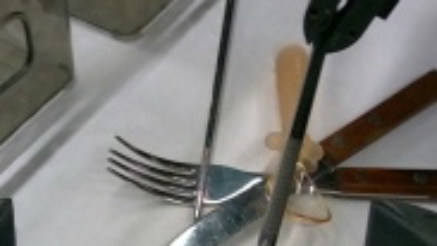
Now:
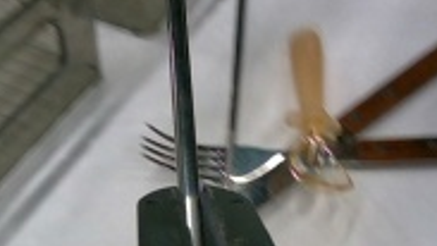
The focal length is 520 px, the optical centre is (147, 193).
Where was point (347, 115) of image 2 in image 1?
[330, 139]
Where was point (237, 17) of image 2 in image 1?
[223, 27]
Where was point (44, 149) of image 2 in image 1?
[4, 153]
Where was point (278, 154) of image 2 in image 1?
[254, 177]
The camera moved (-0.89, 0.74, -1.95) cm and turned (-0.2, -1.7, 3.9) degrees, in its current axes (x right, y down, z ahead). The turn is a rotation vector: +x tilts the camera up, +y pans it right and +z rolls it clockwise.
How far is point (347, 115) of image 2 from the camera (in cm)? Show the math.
In image 1: (330, 139)
Lens distortion: small
Without the rotation = (330, 139) rotated by (0.2, 1.7, -3.9) degrees = (343, 124)
Parallax in y = 124 - 115 = 9 px, too small to triangulate
Depth ~ 26.3 cm
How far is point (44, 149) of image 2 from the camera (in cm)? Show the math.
In image 1: (4, 153)
Lens distortion: small
Without the rotation = (4, 153) rotated by (0.2, 1.7, -3.9) degrees = (18, 161)
Parallax in x = 18 - 44 = -26 px
Pixels from centre = 18 - 147 = -129 px
Depth = (focal length * move right - pixels from centre * move ahead) / parallax = (520 * (-0.89) - (-129) * (-1.95)) / (-26) = (-462.8 - 251.55) / (-26) = -714.35 / (-26) = 27.5 cm
